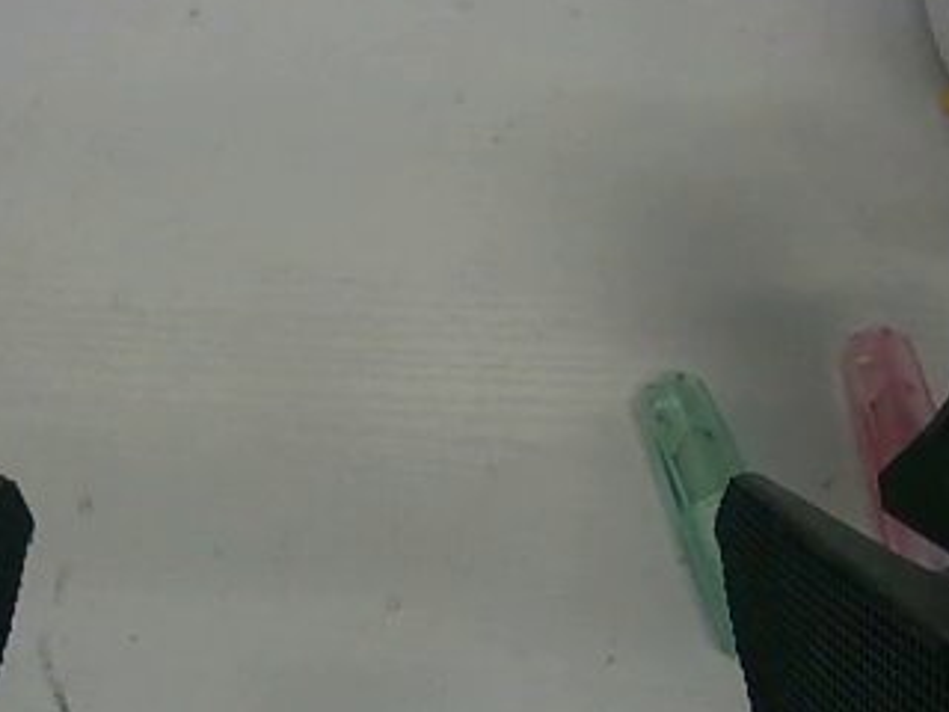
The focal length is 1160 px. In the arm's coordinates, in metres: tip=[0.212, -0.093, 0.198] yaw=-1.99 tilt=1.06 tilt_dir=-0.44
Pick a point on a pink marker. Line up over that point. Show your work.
Pink marker: pixel (885, 399)
Where the gripper would land: (351, 601)
Error right in the picture ≈ 0.158 m
Error up in the picture ≈ 0.060 m
Picture right, in the arm's axes = (cos(yaw), sin(yaw)) = (cos(-1.99), sin(-1.99)) = (-0.407, -0.913)
Picture up, in the arm's axes = (-sin(yaw), cos(yaw)) = (0.913, -0.407)
Move = error right * picture right + error up * picture up = 0.158 * (-0.407, -0.913) + 0.060 * (0.913, -0.407) = (-0.010, -0.169) m
New position = tip + move = (0.212, -0.093) + (-0.010, -0.169) = (0.202, -0.262) m
Length of the move = sqrt((-0.010)^2 + (-0.169)^2) = 0.169 m
Lined up already (within 0.02 m)? 0.169 >= 0.02, so no
